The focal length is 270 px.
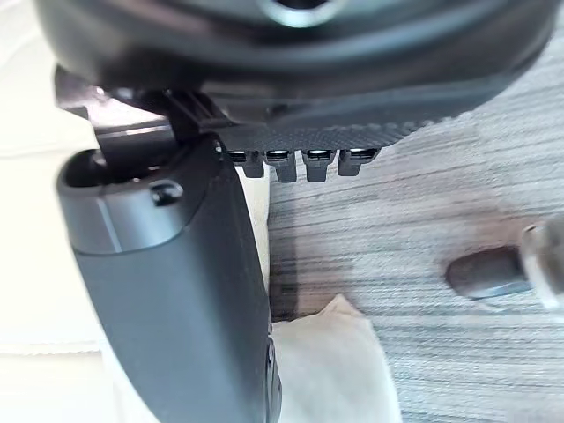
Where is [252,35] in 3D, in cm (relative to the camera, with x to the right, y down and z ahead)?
(-0.6, -2.8, 4.2)

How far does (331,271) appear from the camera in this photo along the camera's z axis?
529 mm

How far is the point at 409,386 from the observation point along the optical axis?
0.438 metres

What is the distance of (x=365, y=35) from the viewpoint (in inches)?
1.67

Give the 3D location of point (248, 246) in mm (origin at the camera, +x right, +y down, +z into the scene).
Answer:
(-11, 9, 72)

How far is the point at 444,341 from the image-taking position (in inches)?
17.06

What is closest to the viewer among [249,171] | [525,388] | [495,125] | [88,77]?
[88,77]

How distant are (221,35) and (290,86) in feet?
0.045

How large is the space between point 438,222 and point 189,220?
1.675 ft

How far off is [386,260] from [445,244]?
102 mm

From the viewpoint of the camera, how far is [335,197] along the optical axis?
1.860ft

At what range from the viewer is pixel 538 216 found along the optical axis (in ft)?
1.343

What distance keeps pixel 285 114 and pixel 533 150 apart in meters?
0.562

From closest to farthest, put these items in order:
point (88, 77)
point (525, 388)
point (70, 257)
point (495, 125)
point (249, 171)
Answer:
point (88, 77) < point (249, 171) < point (70, 257) < point (525, 388) < point (495, 125)

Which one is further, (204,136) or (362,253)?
(362,253)

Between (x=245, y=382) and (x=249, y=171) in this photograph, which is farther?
(x=249, y=171)

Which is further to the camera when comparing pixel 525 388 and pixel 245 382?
pixel 525 388

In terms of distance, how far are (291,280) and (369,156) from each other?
484 millimetres

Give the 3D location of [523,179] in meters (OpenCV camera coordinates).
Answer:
(0.384, -0.058, 0.430)

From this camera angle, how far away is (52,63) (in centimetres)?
29.1

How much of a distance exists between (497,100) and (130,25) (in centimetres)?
62.4

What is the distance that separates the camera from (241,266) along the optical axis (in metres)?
0.065

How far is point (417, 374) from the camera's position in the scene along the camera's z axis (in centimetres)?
43.8
